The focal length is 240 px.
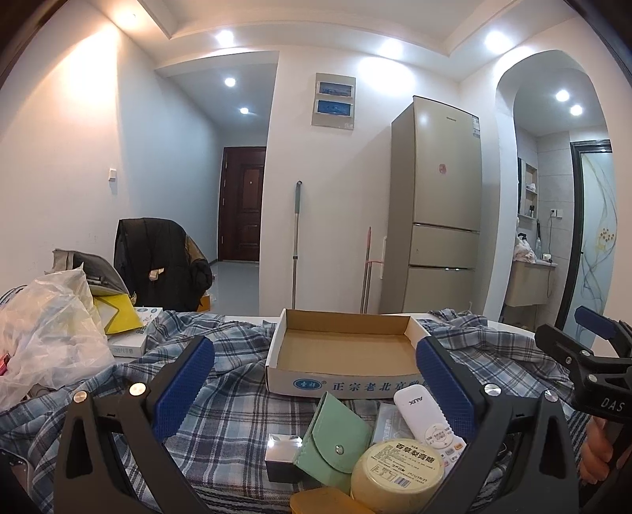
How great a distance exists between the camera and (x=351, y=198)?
5.693 ft

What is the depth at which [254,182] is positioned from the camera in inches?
162.78

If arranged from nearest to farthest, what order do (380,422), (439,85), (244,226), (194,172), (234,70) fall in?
(380,422) → (439,85) → (234,70) → (194,172) → (244,226)

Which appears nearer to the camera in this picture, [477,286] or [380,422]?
[380,422]

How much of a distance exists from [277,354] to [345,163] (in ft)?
5.415

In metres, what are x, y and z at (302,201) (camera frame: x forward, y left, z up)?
(1.722, 0.097, 0.475)

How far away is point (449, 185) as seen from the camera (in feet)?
4.124

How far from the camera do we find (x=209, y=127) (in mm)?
3170

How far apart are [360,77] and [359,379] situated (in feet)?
7.046

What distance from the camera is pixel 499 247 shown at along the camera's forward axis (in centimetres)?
143.4

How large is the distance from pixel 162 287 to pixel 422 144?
5.734ft

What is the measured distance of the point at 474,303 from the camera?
164.6 cm

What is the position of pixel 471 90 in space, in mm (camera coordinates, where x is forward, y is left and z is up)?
(1423, -1414, 1603)

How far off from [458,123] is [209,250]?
394.5 centimetres

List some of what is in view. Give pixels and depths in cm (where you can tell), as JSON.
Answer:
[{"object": "black jacket", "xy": [157, 260], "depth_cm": 122.3}, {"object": "plastic bag", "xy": [47, 324]}, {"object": "empty cardboard tray", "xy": [300, 381], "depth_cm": 24.9}, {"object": "green snap pouch", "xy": [336, 439], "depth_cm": 17.8}, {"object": "pale yellow lid", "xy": [397, 470]}, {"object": "white remote", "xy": [427, 423], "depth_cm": 18.0}]

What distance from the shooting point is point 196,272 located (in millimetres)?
1351

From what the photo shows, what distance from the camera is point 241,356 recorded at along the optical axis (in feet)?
1.091

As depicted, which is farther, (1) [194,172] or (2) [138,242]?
(1) [194,172]
